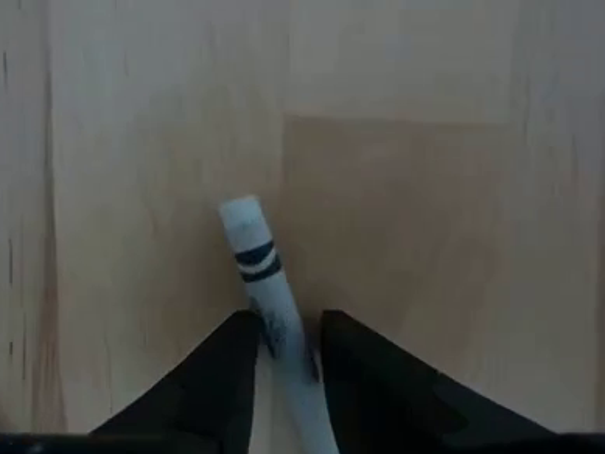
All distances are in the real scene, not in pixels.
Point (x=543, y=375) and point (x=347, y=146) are 0.063 m apart.
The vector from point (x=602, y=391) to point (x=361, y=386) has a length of 0.061 m.
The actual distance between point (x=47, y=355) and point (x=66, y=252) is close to 0.020 m.
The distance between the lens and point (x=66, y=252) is 0.088 m.
